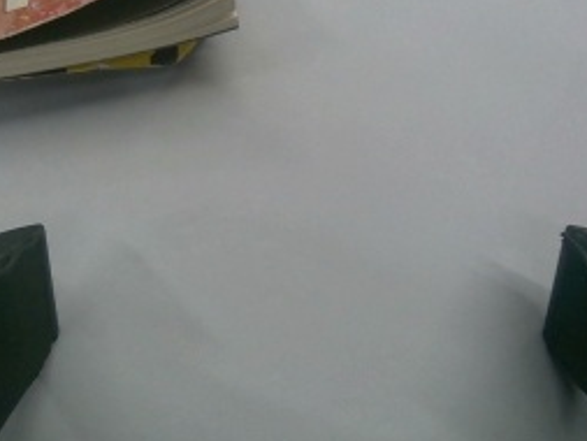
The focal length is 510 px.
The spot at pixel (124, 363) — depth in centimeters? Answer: approx. 9.1 centimetres
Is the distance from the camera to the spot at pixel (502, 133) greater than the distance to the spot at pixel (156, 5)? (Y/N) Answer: Y
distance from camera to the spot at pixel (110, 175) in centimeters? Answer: approx. 10.8 centimetres
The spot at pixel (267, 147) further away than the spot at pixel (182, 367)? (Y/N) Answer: Y
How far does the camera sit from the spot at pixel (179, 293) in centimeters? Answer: approx. 9.8 centimetres
